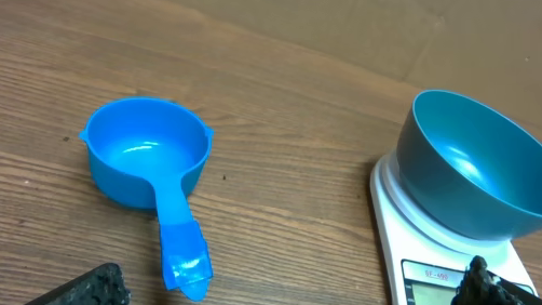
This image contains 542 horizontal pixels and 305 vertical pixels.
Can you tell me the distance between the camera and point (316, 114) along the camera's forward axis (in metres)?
0.451

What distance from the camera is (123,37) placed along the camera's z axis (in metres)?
0.444

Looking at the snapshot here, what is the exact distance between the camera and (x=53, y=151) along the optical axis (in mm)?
290

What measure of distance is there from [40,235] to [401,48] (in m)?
0.571

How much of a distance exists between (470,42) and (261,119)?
0.428 meters

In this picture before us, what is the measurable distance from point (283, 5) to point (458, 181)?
16.31 inches

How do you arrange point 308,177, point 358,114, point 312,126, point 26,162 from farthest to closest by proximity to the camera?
point 358,114, point 312,126, point 308,177, point 26,162

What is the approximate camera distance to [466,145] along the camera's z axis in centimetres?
38.4

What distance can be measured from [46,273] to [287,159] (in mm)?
223

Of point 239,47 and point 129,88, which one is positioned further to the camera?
point 239,47

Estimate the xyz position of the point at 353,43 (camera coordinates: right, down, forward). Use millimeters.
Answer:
(143, -186, 596)

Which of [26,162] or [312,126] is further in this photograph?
[312,126]

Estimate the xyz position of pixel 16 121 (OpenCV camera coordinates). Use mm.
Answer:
(-206, -25, 301)

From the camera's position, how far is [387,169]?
1.128ft

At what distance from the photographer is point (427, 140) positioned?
27.8 centimetres

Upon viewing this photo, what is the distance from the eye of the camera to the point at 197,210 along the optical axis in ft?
0.945

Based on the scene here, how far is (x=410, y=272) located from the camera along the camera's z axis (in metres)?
0.279

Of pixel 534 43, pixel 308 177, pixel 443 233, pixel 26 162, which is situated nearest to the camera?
pixel 26 162

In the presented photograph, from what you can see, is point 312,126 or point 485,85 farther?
point 485,85

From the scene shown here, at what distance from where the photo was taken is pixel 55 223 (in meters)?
0.247

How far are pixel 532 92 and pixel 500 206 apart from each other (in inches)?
21.20

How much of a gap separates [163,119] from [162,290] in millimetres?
140

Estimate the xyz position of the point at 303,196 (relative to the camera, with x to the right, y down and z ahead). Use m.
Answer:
(0.032, 0.042, 0.336)
